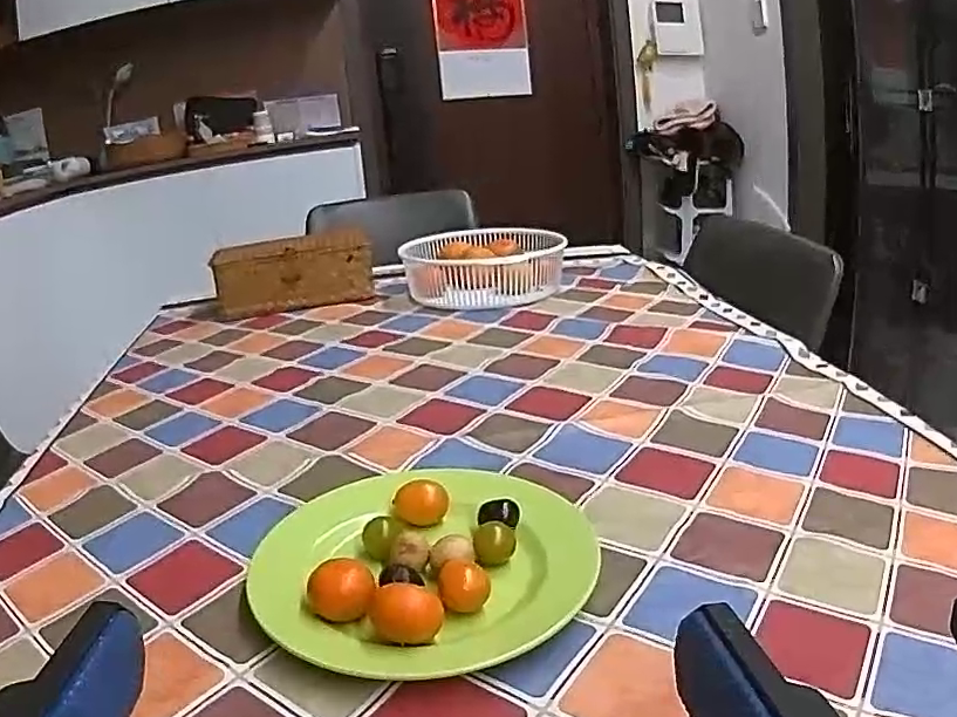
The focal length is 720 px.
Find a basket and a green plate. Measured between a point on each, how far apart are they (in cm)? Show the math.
Basket: at (524, 274), depth: about 103.0 cm
Green plate: at (537, 592), depth: about 41.4 cm
Offset in the image plane: about 32.2 cm
Depth offset = 103.0 - 41.4 = 61.6 cm
Straight-line distance = sqrt(offset in the image plane^2 + depth offset^2) = sqrt(32.2^2 + 61.6^2) = 69.5 cm
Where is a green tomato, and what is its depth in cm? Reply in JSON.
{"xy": [491, 539], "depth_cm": 44.4}
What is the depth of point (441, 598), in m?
0.405
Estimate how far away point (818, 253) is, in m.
0.771
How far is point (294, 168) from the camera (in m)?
2.025
